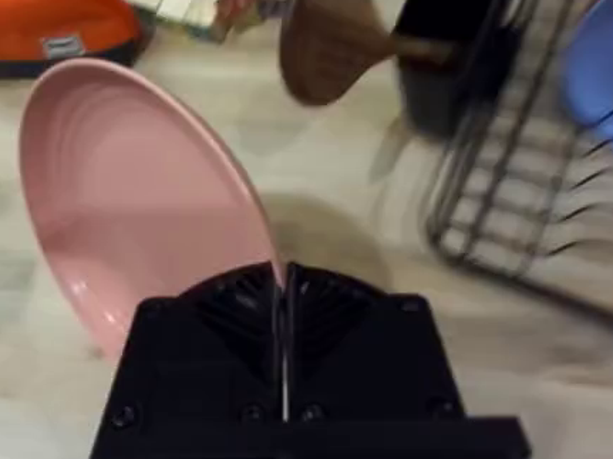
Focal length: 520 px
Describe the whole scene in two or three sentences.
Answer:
A black gripper is holding a pink plate by its edge above a pale surface. A dark wire rack is on the right with something blue at its far edge, and a brown wooden utensil is near the top beside a dark container. Part of an orange and black object shows in the top left corner.
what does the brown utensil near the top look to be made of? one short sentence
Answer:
It looks like it's made of wood.
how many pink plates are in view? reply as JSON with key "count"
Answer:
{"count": 1}
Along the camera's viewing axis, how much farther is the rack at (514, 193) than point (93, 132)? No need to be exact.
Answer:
About 8 inches.
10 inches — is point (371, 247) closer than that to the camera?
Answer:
No
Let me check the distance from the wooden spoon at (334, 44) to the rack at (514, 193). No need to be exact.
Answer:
It's about 9 inches.
